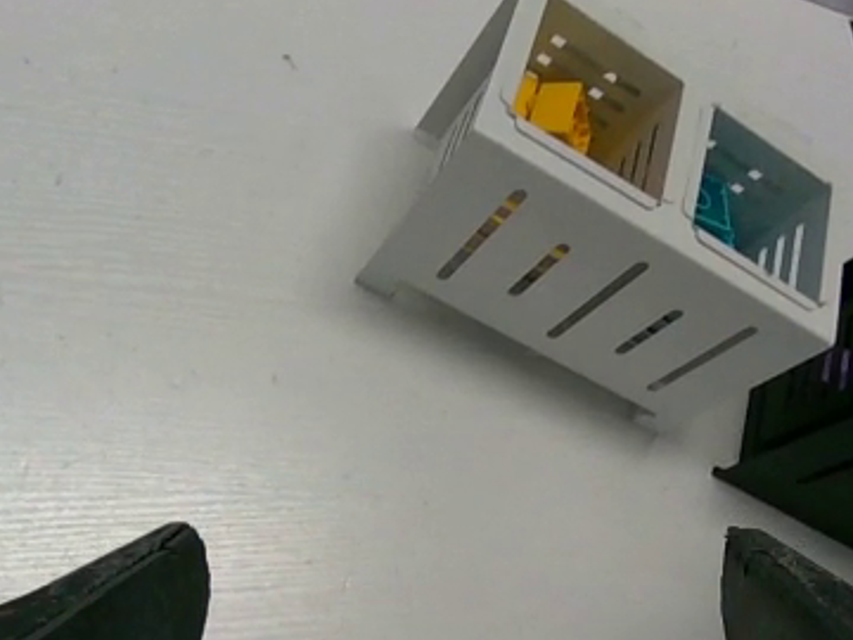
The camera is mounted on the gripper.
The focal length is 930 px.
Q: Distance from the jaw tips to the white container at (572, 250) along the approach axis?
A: 237 millimetres
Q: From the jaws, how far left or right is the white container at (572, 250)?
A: 37 millimetres to the right
